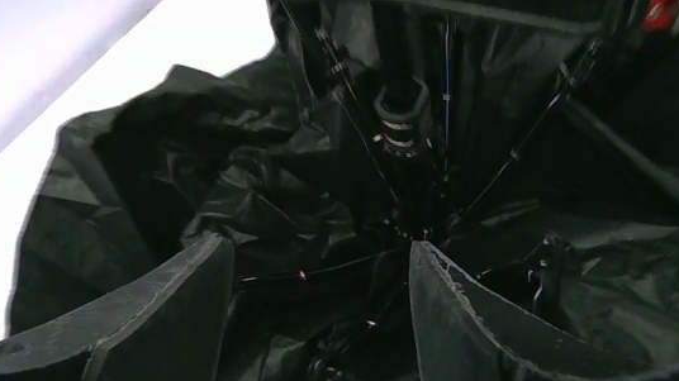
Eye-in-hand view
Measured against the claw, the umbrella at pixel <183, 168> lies left.
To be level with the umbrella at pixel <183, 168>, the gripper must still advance 105 millimetres.
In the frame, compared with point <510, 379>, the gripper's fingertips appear higher.
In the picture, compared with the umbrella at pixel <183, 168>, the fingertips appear lower.
